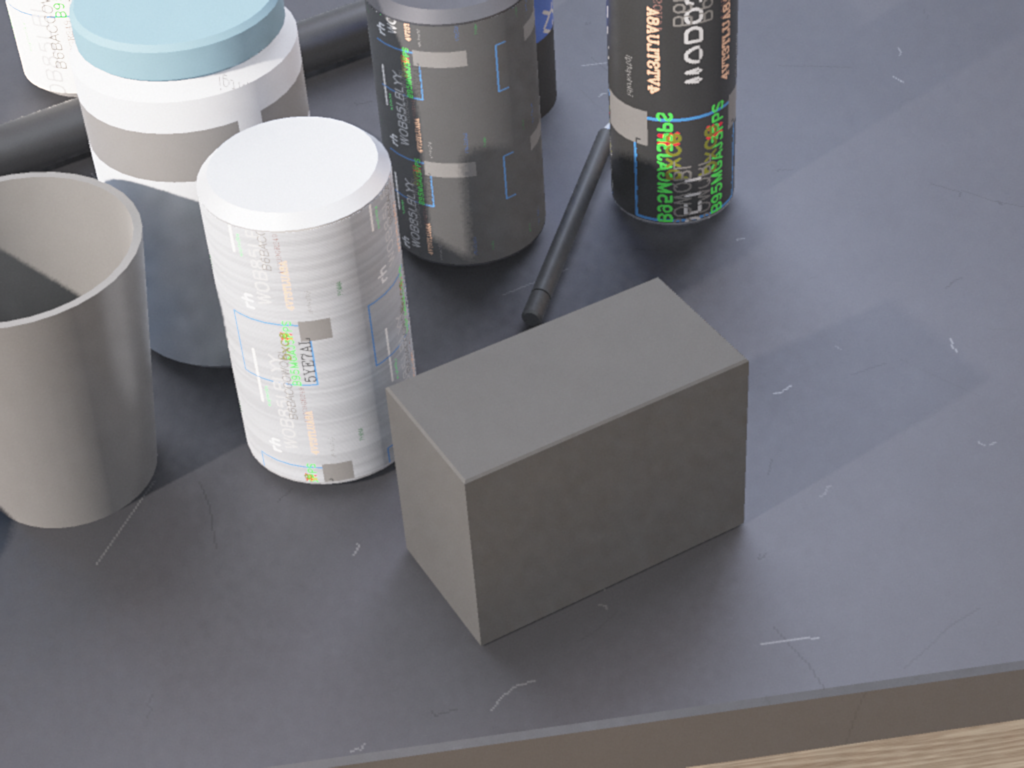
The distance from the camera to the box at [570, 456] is 0.597 m.
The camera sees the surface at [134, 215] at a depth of 0.650 m.
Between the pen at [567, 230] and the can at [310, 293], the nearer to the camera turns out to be the can.
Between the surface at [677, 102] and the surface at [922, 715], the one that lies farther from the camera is the surface at [677, 102].
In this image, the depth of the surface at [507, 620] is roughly 0.627 m.
